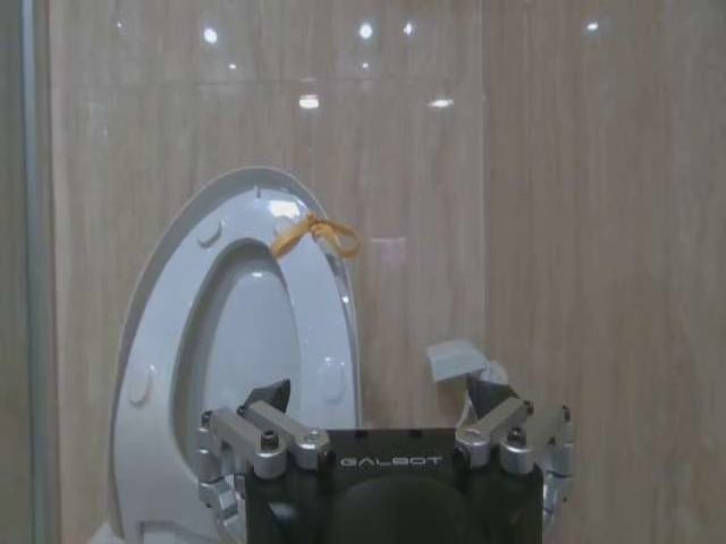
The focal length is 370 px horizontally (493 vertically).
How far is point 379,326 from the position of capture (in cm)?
90.6

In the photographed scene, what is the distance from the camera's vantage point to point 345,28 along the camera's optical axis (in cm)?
90.5

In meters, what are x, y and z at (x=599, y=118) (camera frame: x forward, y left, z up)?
(0.446, -0.287, 0.144)

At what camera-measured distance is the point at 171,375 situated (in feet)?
1.869

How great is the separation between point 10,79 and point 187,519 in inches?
35.05

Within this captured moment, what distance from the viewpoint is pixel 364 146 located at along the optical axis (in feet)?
2.984

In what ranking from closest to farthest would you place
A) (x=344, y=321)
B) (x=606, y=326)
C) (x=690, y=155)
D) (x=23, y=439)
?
(x=690, y=155) → (x=606, y=326) → (x=344, y=321) → (x=23, y=439)

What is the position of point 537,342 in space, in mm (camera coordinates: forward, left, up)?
(618, -290, -86)

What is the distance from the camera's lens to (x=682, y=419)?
1.066 feet

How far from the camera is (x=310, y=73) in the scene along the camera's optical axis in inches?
35.67

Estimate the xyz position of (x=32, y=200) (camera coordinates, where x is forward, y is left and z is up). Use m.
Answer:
(0.880, 0.811, 0.136)

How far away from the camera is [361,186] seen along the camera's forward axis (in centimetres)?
91.1

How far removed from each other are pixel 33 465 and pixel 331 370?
86.1 cm

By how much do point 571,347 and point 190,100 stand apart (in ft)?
3.024

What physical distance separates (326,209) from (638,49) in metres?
0.655

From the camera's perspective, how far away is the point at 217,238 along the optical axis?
0.632 meters

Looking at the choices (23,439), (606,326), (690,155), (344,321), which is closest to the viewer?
(690,155)

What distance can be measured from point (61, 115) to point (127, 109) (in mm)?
168

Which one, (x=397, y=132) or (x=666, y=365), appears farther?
(x=397, y=132)

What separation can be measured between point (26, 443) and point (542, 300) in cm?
117.9

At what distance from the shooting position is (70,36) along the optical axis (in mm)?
909

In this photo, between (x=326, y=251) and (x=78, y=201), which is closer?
(x=326, y=251)

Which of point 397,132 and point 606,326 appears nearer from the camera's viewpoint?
point 606,326
